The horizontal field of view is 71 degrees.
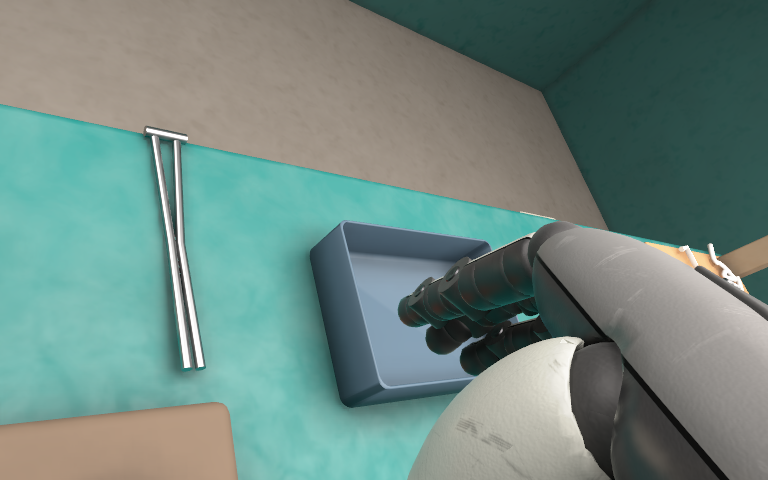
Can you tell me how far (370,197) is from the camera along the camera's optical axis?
2.077 ft

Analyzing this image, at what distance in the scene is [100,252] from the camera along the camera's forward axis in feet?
1.322

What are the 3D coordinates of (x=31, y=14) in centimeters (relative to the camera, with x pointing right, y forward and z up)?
(-89.1, 135.0, 57.0)

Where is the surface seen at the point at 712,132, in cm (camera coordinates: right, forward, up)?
(161.7, 262.8, 52.9)

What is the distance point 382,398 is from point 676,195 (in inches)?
107.85

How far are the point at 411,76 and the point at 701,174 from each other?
1524mm

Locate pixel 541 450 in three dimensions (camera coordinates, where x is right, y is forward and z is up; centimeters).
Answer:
(2.1, 7.1, -2.8)

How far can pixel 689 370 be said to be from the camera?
0.202 ft

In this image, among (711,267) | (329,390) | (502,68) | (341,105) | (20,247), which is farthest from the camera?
(502,68)

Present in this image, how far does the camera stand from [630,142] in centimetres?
293.7

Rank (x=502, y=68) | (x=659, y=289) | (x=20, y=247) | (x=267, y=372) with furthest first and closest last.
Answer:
(x=502, y=68)
(x=267, y=372)
(x=20, y=247)
(x=659, y=289)

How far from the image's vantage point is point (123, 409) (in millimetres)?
361

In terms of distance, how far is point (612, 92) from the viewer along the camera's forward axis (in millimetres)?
3042

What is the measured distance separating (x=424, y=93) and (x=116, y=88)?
54.58 inches

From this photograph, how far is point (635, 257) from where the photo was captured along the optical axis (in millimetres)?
87

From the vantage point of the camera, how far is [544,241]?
11.6 cm

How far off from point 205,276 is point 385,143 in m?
1.652

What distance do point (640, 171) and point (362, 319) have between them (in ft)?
9.308

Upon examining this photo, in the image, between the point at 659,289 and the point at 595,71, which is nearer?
the point at 659,289

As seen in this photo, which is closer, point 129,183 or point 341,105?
point 129,183

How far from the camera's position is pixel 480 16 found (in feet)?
8.875

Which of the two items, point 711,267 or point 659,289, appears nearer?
point 659,289

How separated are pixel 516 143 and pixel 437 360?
2397 mm
